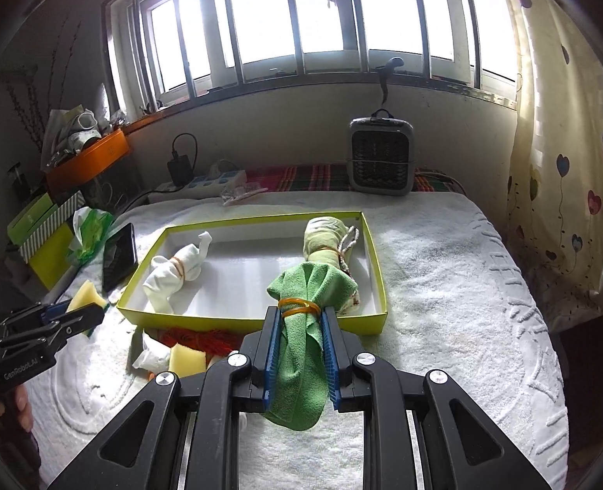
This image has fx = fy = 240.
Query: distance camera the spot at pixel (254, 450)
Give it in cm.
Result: about 12.7 centimeters
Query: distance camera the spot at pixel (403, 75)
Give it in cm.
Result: about 38.1 centimeters
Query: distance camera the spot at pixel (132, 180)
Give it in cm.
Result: about 58.7 centimeters
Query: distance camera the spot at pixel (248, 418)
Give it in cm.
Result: about 14.9 centimeters
